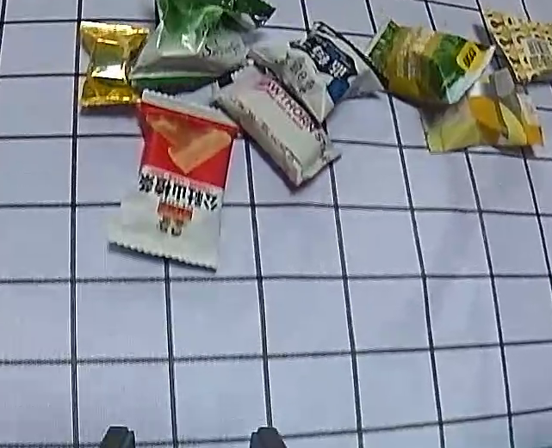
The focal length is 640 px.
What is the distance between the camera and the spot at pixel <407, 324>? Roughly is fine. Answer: 301 mm
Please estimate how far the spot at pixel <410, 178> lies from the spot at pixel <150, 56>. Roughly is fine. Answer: 145 mm
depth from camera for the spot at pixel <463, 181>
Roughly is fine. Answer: 339 mm
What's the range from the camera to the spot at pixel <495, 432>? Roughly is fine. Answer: 293 mm
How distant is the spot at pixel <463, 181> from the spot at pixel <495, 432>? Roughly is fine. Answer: 133 mm
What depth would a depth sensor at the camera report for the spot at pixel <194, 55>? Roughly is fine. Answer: 296 mm
